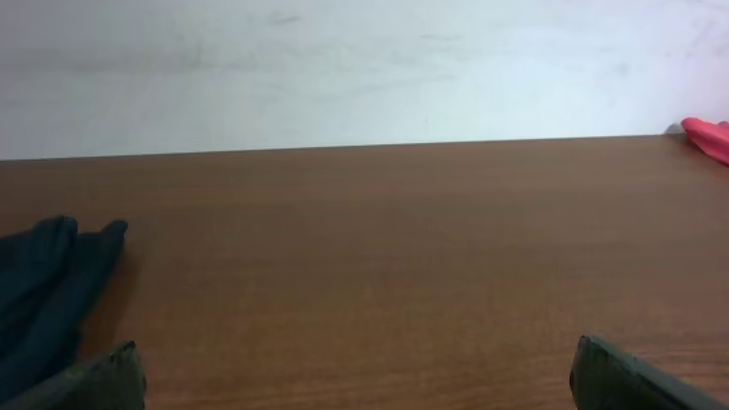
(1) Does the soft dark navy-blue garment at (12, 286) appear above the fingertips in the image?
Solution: yes
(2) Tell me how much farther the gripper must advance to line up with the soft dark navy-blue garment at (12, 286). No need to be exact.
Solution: 19 centimeters
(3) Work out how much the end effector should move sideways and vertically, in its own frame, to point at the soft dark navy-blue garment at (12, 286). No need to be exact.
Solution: left by 25 centimeters / down by 12 centimeters
